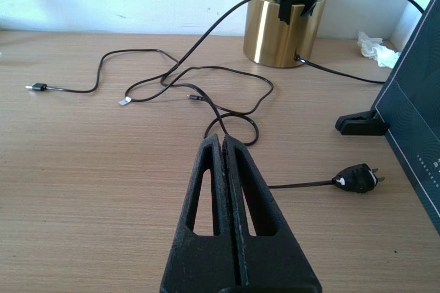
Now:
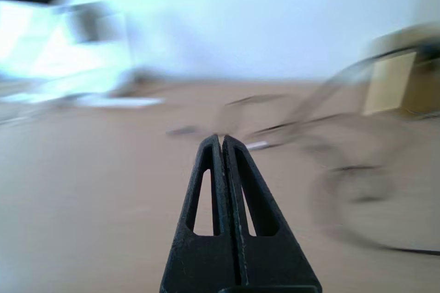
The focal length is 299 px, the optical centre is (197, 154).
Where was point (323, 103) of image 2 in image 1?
[193, 56]
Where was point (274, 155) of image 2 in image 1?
[146, 109]
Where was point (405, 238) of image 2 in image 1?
[276, 177]
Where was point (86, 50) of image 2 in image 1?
out of view
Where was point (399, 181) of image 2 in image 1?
[267, 125]
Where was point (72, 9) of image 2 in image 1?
out of view
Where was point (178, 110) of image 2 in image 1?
[25, 67]
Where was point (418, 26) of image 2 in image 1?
out of view
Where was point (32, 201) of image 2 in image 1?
out of view
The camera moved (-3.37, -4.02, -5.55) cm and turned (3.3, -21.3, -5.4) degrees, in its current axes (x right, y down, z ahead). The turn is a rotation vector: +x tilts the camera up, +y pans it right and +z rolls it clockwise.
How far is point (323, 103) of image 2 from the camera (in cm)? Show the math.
In image 1: (193, 56)
Lens distortion: small
Corrected for the turn = (193, 56) rotated by (-3.3, 21.3, 5.4) degrees = (317, 74)
Disparity in y = 74 − 103 = -29 px
Pixels from centre = 74 − 154 = -80 px
Depth = (focal length × move down − pixels from centre × move ahead) / disparity = (299 × (-4.02) − (-80) × (-5.55)) / (-29) = (-1201.98 − 444) / (-29) = -1645.98 / (-29) = 56.8 cm
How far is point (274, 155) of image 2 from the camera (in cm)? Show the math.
In image 1: (146, 109)
Lens distortion: small
Corrected for the turn = (146, 109) rotated by (-3.3, 21.3, 5.4) degrees = (262, 127)
Disparity in y = 127 − 155 = -28 px
Pixels from centre = 127 − 154 = -27 px
Depth = (focal length × move down − pixels from centre × move ahead) / disparity = (299 × (-4.02) − (-27) × (-5.55)) / (-28) = (-1201.98 − 149.85) / (-28) = -1351.83 / (-28) = 48.3 cm
